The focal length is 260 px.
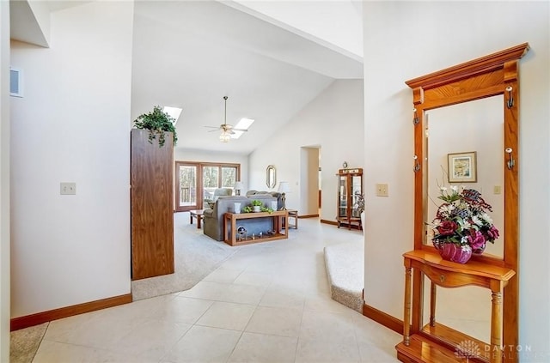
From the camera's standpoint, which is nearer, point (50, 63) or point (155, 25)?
point (50, 63)

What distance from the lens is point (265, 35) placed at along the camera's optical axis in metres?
3.39

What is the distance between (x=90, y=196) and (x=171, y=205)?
921 millimetres

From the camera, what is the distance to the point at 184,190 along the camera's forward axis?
32.9 ft

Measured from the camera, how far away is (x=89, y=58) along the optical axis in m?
2.32

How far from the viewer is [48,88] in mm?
2156

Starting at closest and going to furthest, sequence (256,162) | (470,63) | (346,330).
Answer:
(470,63), (346,330), (256,162)

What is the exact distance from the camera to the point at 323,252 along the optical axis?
14.1 ft

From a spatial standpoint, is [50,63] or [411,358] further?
[50,63]

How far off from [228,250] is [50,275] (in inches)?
99.3

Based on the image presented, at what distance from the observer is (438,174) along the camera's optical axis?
1815 mm

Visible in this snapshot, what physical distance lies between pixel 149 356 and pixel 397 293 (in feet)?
6.14

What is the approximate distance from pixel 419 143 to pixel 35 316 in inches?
131

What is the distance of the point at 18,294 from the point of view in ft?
6.80

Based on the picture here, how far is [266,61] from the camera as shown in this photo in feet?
18.8

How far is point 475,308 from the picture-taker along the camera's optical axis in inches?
65.7

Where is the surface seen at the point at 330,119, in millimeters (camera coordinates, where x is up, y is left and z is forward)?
(1771, -1586, 7355)

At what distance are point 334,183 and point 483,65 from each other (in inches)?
229

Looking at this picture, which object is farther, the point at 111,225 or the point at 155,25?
the point at 155,25

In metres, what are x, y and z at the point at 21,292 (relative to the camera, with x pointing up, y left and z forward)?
(-0.90, 2.05, 2.08)

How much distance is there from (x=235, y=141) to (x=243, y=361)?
8.51 metres

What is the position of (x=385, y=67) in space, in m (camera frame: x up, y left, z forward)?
(0.95, -0.91, 2.13)

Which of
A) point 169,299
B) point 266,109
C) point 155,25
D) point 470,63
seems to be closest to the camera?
point 470,63
